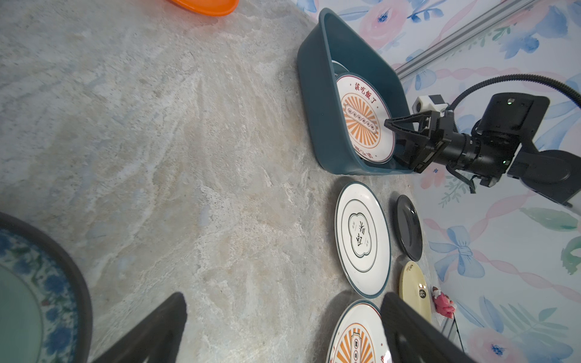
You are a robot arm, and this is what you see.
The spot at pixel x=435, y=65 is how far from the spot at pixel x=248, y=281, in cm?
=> 81.8 cm
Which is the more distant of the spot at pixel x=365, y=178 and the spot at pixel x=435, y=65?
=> The spot at pixel x=435, y=65
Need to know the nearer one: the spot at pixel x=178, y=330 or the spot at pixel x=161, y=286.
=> The spot at pixel x=178, y=330
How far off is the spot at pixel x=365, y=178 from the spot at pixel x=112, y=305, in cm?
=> 42.1 cm
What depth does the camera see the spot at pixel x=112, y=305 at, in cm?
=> 13.9 cm
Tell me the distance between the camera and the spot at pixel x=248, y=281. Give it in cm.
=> 20.8 cm
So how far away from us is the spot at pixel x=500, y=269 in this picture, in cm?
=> 55.2 cm
